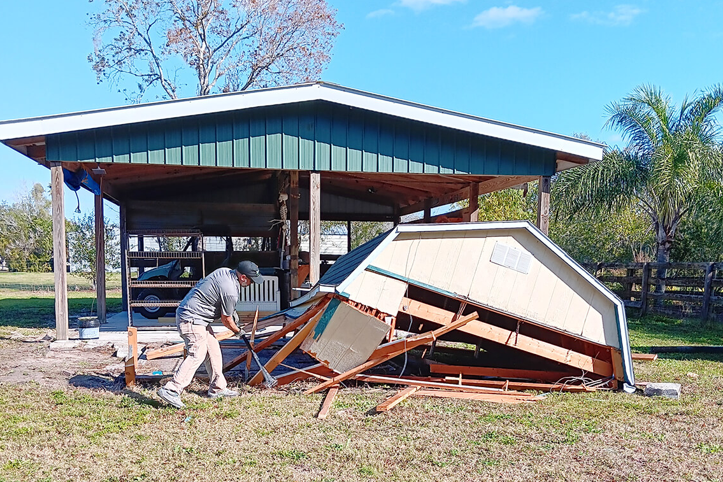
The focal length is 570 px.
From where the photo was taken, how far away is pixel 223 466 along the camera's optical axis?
13.1ft

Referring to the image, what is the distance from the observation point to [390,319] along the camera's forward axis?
19.7 feet

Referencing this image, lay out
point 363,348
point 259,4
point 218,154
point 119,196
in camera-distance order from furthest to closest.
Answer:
point 259,4 → point 119,196 → point 218,154 → point 363,348

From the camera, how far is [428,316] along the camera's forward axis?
6.14 metres

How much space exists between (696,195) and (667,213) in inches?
46.3

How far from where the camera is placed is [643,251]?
58.4 feet

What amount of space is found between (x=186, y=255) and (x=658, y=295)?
412 inches

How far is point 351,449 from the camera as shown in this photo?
4363mm

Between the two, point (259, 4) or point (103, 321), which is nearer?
point (103, 321)

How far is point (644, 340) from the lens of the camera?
9.70 metres

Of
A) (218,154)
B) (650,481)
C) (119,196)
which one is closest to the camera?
(650,481)

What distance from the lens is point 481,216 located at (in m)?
17.6

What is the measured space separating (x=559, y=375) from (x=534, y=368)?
0.45 meters

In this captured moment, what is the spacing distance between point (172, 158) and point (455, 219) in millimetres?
6718

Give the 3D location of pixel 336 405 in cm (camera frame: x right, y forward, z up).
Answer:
(-24, 550, -160)

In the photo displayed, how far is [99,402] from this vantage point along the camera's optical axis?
5531 millimetres

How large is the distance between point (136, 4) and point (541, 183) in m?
18.9

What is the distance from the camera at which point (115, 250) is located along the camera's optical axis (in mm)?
20085

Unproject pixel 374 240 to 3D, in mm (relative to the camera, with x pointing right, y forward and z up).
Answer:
(152, 6761, 8)

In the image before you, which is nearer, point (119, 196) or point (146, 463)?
point (146, 463)

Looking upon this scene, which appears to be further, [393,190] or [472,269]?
[393,190]

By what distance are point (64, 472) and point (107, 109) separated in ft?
18.5

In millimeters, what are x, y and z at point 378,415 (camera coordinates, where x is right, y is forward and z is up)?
(152, 5221, -1605)
